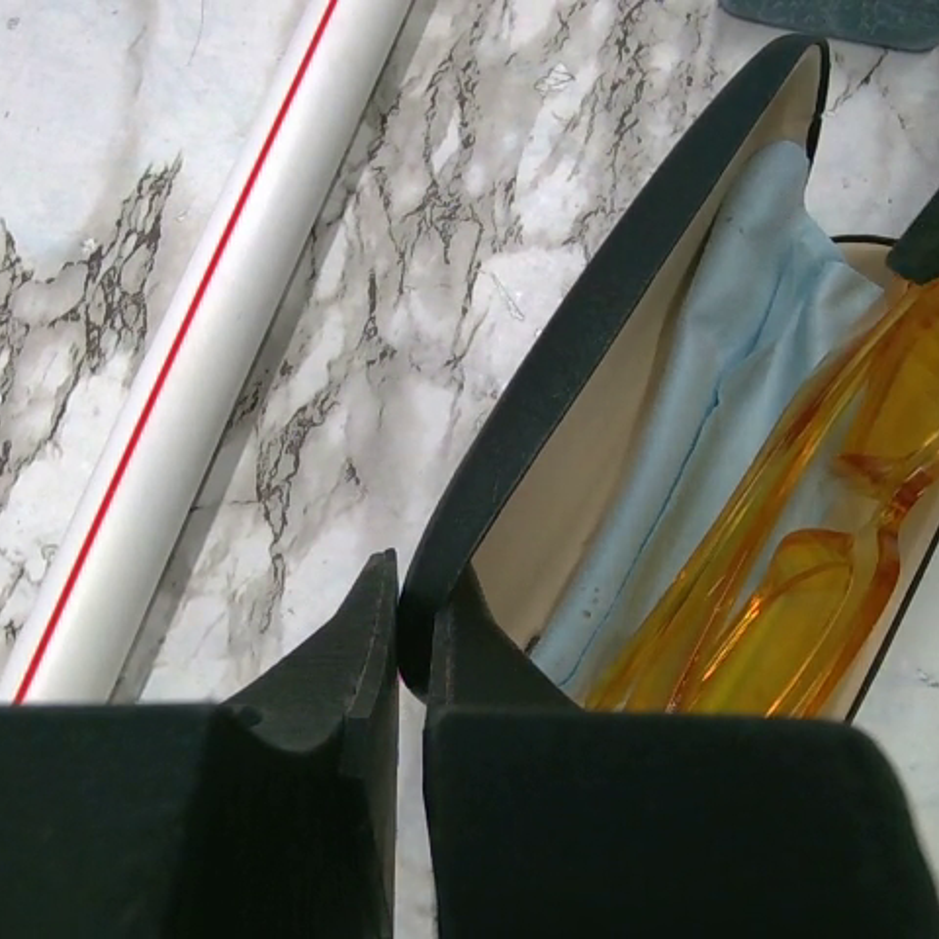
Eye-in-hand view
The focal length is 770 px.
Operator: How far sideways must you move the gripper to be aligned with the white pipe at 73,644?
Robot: 3.3 inches left.
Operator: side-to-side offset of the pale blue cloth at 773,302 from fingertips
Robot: 3.2 inches right.
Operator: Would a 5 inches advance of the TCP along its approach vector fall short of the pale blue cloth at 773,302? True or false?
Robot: False.
